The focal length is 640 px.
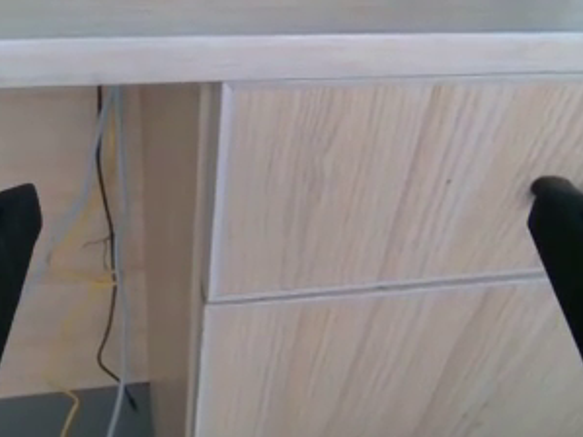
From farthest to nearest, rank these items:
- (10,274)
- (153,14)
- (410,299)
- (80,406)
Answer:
(80,406) > (410,299) > (153,14) > (10,274)

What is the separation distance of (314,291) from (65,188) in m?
0.58

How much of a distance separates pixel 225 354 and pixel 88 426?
2.696 feet

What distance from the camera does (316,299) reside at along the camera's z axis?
0.37 m

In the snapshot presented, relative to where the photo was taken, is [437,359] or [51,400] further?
[51,400]

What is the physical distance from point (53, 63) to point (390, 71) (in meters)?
0.14

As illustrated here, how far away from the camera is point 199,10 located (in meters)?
0.27

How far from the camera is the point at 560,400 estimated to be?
520 millimetres

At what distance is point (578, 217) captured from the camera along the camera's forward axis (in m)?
0.12

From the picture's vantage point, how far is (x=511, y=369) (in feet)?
1.54

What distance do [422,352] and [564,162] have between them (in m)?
0.16

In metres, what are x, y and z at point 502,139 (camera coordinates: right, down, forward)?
(0.102, -0.038, 0.318)

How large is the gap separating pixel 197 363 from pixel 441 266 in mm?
160

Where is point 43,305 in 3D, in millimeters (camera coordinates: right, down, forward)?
(-391, 138, 974)

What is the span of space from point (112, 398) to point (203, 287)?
0.88 m

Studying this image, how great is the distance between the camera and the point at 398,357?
0.43m

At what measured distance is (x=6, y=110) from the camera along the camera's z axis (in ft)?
2.50

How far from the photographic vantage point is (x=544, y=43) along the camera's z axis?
0.932 ft

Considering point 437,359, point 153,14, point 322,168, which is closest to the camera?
point 153,14

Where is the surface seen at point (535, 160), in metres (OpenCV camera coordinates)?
(0.124, -0.029, 0.332)

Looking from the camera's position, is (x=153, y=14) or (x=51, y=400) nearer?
(x=153, y=14)

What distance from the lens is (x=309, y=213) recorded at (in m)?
0.33

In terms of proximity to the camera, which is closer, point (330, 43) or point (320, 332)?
point (330, 43)
